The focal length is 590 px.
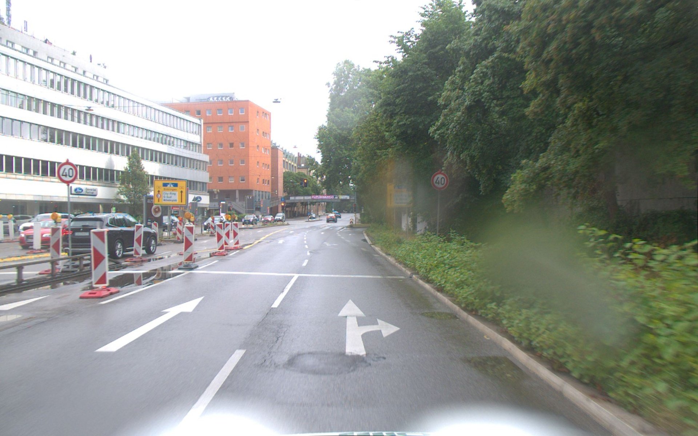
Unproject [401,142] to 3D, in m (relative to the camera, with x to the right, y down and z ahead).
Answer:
(2.12, -3.11, 26.74)

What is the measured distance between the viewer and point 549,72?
971 centimetres

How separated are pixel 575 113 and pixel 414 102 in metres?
13.9

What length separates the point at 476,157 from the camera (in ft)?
54.0

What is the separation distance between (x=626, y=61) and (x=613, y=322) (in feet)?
19.4

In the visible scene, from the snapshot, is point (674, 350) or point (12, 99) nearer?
point (674, 350)

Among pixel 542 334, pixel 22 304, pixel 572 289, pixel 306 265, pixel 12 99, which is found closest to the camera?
pixel 542 334

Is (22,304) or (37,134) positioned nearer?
(22,304)

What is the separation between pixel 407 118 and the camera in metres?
24.7

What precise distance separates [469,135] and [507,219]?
973 centimetres

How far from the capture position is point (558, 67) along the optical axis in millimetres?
9017

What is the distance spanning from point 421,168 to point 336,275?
1038 centimetres

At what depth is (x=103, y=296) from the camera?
445 inches

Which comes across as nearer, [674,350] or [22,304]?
[674,350]

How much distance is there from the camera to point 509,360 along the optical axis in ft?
25.1

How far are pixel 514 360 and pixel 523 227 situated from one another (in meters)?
19.9

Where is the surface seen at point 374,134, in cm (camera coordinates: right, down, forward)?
(144, -548, 4208)

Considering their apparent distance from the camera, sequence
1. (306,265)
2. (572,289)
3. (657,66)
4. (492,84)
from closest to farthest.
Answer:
(572,289), (657,66), (492,84), (306,265)

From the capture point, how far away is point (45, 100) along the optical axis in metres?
67.8

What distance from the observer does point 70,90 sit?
7253 cm

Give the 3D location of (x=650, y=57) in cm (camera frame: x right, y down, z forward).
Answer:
(518, -262, 1028)

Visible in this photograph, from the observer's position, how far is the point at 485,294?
368 inches

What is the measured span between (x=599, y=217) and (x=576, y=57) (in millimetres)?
9909
